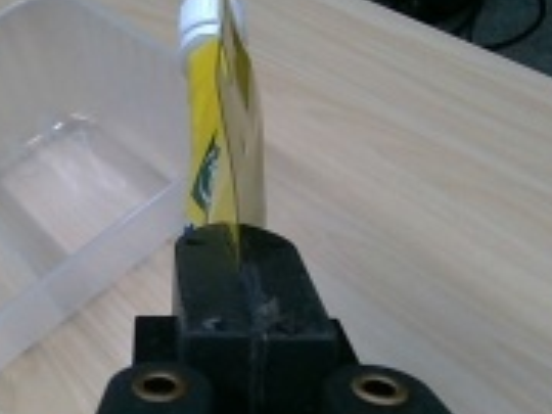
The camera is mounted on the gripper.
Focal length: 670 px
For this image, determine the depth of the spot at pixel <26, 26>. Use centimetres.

37.5

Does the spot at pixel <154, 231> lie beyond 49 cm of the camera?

no

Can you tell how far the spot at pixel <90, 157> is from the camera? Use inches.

16.3

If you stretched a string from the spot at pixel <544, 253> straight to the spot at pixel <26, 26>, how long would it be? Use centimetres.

30.7

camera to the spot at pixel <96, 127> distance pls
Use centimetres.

43.1

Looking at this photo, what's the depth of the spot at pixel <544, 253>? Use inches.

14.2

